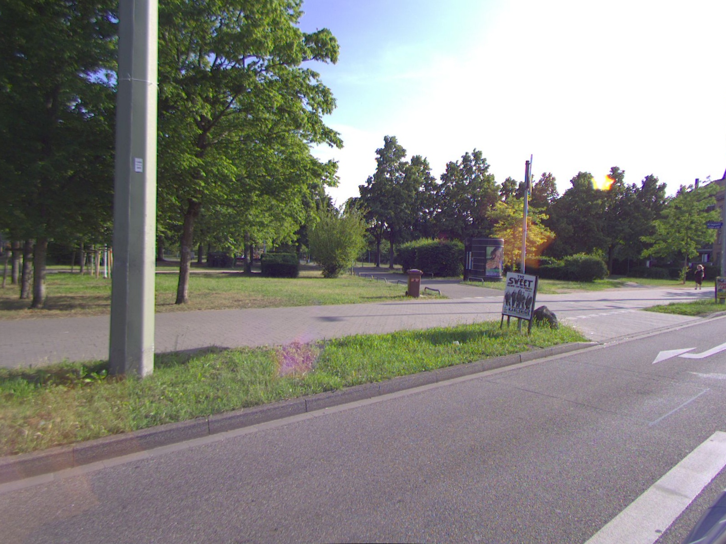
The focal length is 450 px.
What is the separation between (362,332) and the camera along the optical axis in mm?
8154

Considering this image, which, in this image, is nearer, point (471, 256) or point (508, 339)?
point (508, 339)

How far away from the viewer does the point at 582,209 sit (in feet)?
174

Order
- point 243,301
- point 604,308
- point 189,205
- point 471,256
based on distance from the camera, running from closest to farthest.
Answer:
point 189,205 → point 243,301 → point 604,308 → point 471,256

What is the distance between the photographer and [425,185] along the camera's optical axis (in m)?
54.2

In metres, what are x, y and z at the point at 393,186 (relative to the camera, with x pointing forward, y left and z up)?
(45.21, -3.12, 8.31)

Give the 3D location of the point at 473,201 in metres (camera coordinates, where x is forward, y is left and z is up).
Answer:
(52.17, -12.89, 7.87)

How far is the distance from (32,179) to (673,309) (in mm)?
18443

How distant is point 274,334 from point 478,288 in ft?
46.5

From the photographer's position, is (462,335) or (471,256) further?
(471,256)

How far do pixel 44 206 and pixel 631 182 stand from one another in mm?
60244

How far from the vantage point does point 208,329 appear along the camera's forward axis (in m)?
7.87

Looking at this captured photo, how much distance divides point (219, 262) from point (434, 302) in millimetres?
31748

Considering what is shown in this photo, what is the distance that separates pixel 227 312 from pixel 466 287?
13973 mm

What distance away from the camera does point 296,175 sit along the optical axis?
1154 cm

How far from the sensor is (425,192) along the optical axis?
52835 mm

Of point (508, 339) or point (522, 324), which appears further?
point (522, 324)

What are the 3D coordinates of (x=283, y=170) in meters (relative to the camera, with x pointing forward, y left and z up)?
(12.06, 2.12, 2.61)

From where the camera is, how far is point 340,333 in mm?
7903

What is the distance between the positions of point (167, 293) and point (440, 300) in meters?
8.57

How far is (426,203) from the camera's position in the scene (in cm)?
4866

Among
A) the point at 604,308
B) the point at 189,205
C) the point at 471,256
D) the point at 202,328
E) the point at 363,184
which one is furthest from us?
the point at 363,184

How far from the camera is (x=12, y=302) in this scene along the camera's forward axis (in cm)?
1084
